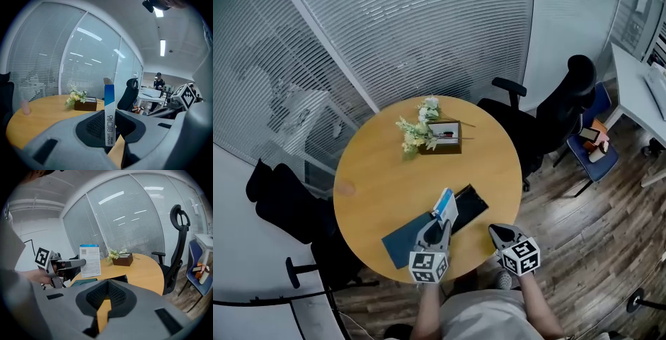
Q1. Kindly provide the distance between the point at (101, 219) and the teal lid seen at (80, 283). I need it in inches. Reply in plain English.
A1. Straight-line distance, the point at (101, 219) to the teal lid seen at (80, 283): 41.3 inches.

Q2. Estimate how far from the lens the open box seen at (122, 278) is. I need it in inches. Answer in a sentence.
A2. By my estimate, the open box seen at (122, 278) is 12.5 inches from the camera.

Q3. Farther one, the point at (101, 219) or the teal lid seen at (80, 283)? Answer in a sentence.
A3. Looking at the point at (101, 219) and the teal lid seen at (80, 283), the one further back is the point at (101, 219).

